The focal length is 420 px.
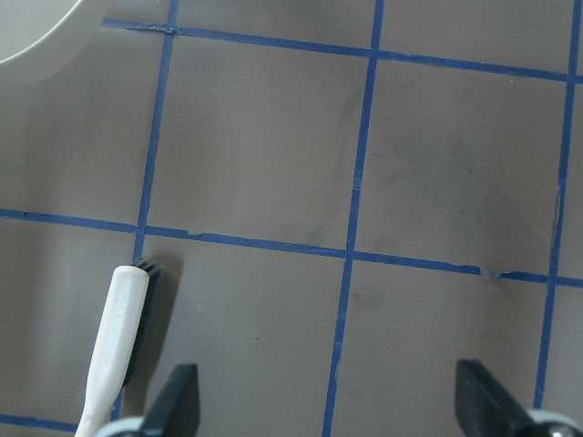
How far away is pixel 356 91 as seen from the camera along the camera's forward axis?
492 millimetres

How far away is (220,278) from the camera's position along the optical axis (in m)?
0.489

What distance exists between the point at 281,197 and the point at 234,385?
0.225 meters

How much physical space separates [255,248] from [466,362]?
0.364m

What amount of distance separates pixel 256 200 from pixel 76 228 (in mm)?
213

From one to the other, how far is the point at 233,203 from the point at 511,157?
0.328 meters

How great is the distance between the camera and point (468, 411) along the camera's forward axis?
0.442 ft

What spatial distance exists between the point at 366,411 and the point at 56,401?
0.361 m

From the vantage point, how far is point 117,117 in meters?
0.491

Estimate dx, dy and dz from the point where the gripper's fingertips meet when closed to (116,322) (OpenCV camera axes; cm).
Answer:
(-19.7, 5.0, 27.3)

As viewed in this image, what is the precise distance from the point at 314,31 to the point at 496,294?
1.224ft

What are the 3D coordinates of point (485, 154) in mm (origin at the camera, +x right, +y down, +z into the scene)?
(221, -72, 491)

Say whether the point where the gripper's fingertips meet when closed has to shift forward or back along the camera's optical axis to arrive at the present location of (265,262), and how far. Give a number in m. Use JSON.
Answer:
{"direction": "forward", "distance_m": 0.330}

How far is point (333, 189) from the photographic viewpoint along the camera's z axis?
49.1 centimetres

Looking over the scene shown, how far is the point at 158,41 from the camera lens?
0.492m

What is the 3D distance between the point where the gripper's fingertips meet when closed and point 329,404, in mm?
364

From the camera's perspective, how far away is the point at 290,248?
19.28 inches

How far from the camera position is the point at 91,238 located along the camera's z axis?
49.0 centimetres

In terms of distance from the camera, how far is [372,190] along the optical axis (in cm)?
49.1

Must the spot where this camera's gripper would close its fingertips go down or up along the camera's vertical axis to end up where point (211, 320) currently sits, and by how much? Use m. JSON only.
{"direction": "down", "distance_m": 0.062}

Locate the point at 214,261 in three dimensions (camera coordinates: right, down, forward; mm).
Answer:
(-96, 54, 490)

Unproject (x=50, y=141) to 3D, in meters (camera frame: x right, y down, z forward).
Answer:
(-0.288, -0.087, 0.491)
